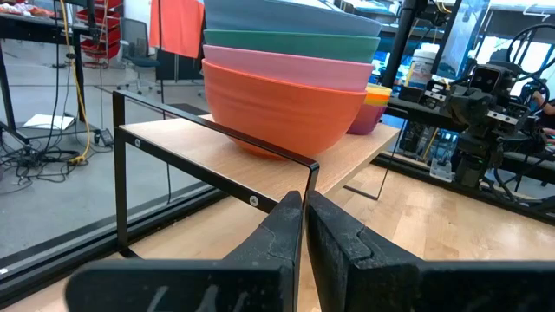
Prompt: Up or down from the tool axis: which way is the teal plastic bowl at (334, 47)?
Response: up

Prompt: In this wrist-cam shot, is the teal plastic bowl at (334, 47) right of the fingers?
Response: yes

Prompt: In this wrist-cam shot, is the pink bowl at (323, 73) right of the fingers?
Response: yes

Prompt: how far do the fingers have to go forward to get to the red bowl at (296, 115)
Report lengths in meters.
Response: 0.104 meters

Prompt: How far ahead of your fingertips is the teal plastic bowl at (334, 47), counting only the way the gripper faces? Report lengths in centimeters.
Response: 10.3 centimeters

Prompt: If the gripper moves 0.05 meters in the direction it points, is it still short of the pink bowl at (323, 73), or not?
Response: yes

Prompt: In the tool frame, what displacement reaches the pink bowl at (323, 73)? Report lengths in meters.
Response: right 0.019 meters, up 0.045 meters, forward 0.101 meters

